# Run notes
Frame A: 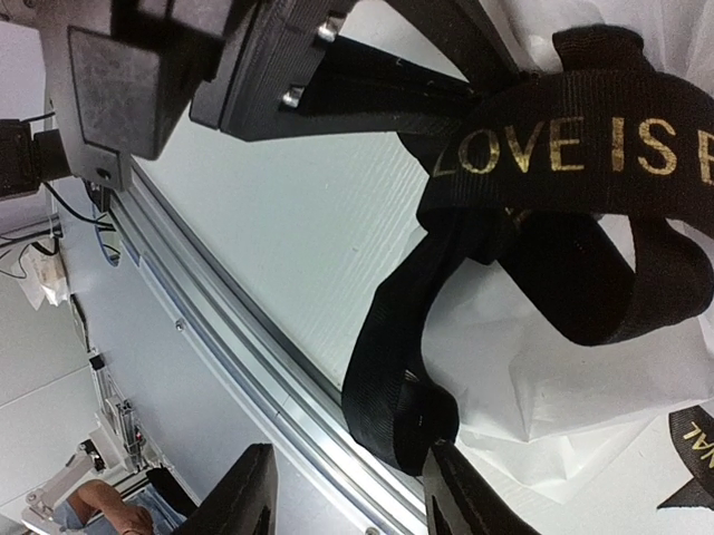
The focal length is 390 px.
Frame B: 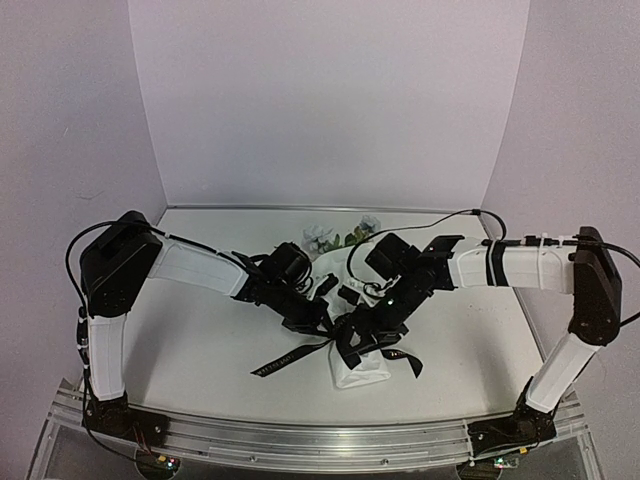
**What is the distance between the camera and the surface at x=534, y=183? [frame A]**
7.3cm.

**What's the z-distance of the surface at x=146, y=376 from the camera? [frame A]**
Around 47.3cm.

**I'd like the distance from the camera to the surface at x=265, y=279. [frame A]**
Close to 25.5cm.

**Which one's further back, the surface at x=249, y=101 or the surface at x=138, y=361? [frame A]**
Probably the surface at x=138, y=361.

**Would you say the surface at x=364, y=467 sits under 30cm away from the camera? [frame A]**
Yes

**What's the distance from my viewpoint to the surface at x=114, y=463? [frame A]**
About 72.4cm from the camera.

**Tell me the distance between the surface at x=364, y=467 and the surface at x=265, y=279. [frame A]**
About 14.5cm.

